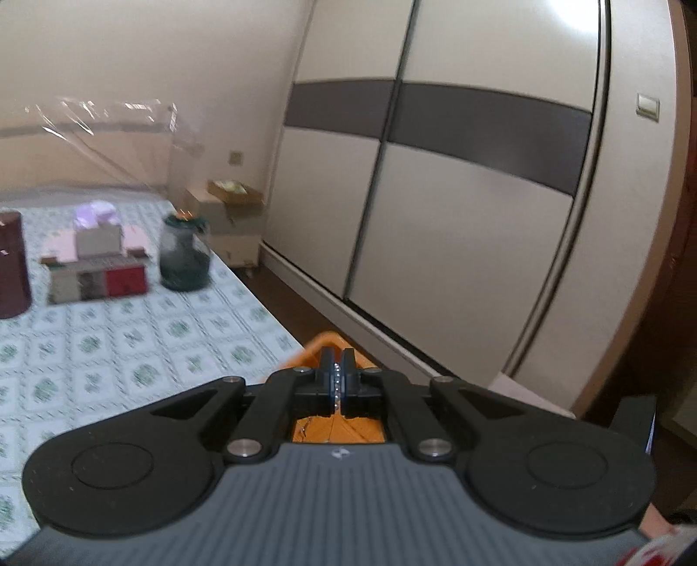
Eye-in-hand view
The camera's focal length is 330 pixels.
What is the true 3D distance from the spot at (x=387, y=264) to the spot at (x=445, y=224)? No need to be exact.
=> Somewhere around 34 cm.
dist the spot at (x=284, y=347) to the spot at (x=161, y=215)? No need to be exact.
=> Somewhere around 84 cm.
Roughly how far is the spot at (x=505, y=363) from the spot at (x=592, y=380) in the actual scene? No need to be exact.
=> It comes to 35 cm.
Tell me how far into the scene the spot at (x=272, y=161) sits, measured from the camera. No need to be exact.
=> It's roughly 201 cm from the lens.
